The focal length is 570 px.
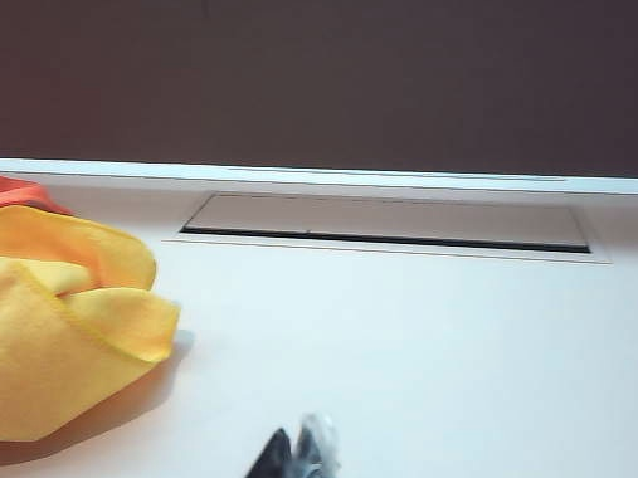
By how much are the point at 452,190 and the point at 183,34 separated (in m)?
0.322

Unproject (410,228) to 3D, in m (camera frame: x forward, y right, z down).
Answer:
(0.535, 0.087, -0.010)

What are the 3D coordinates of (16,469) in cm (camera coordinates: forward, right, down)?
(30.9, -15.5, 11.9)

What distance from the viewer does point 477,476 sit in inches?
11.42

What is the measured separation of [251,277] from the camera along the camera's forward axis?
46.9cm

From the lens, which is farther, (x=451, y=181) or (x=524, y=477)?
(x=451, y=181)

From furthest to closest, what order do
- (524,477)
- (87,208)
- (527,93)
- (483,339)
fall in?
(87,208), (527,93), (483,339), (524,477)

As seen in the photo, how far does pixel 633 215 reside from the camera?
0.538 meters

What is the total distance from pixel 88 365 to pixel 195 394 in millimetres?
68

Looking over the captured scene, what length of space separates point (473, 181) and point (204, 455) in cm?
41.0

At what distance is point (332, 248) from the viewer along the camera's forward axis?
0.507m

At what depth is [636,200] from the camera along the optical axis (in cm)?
57.0

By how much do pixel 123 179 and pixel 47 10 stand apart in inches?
7.46

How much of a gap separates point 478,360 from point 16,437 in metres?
0.264

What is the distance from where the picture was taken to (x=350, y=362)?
370 millimetres

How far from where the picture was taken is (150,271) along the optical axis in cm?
39.6

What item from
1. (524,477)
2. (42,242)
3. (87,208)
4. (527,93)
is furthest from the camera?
(87,208)

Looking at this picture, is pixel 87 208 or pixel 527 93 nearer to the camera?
pixel 527 93

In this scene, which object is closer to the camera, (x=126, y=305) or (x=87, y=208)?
(x=126, y=305)

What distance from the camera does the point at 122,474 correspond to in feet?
0.993

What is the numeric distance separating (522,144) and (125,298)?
41.1cm

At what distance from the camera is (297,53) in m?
0.569

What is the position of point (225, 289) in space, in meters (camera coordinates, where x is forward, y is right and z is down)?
(0.454, -0.073, 0.040)
